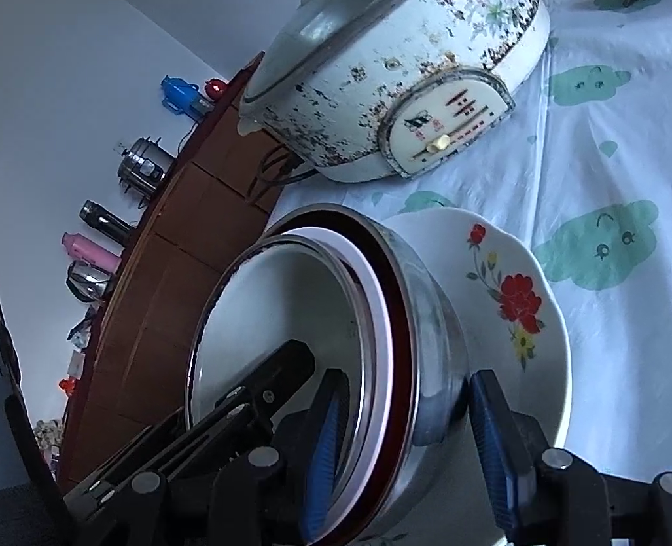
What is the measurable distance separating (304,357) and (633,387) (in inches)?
5.37

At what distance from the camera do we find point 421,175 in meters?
0.288

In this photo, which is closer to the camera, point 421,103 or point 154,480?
point 154,480

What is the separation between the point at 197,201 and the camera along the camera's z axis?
1.858 meters

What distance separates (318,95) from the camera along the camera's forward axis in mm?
245

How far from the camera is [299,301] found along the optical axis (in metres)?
0.165

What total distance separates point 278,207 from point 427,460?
1.293 ft

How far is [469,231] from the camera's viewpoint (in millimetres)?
165

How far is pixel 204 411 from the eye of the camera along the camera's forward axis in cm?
16.8

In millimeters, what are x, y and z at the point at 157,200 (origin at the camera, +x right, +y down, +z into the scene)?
(-874, -345, 1792)

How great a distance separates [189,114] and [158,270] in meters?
1.070

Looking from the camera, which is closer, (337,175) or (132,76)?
(337,175)

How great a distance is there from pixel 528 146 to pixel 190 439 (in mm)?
237

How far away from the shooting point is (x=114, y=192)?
1942 mm

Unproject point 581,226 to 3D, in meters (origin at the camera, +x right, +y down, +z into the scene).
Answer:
(0.121, -0.024, 0.172)

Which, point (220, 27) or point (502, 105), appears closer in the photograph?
point (502, 105)

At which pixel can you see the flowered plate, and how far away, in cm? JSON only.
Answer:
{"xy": [506, 285], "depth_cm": 14.5}

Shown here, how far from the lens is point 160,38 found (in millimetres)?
2101
